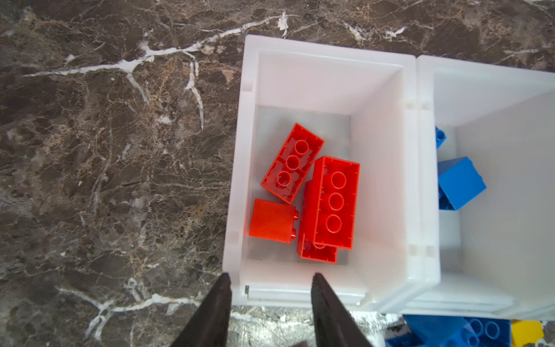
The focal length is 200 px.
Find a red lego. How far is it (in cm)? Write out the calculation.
Pixel: (282, 182)
Endpoints: (275, 195), (311, 132)
Apparent size = √((311 − 275)² + (195 − 132)²) = 73 px
Physical size ≈ 6.4 cm
Distance from the camera = focal length × physical size / apparent size = 200 × 6.4 / 73 = 17.5 cm
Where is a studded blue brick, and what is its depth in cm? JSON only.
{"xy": [459, 178], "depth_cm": 17.4}
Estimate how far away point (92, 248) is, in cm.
18.1
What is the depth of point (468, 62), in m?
0.137
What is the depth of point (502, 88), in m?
0.147
